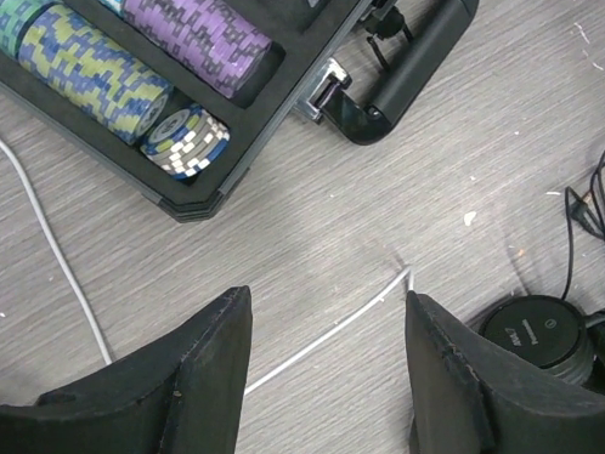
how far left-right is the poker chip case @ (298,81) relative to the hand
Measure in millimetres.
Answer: Left 18 mm.
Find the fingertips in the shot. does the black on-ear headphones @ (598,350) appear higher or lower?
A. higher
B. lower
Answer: B
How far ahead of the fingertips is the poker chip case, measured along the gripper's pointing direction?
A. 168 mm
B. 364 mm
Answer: A
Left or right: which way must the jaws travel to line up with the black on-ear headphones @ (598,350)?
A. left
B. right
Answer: B
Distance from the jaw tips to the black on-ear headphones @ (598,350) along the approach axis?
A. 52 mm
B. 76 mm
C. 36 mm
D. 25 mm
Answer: B
